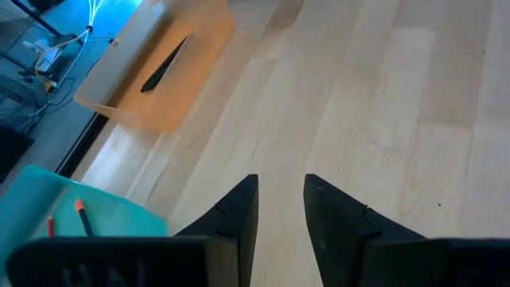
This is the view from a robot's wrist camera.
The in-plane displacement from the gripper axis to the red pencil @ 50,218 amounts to 33 centimetres left and 18 centimetres down.
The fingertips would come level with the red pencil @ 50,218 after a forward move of 23 centimetres.
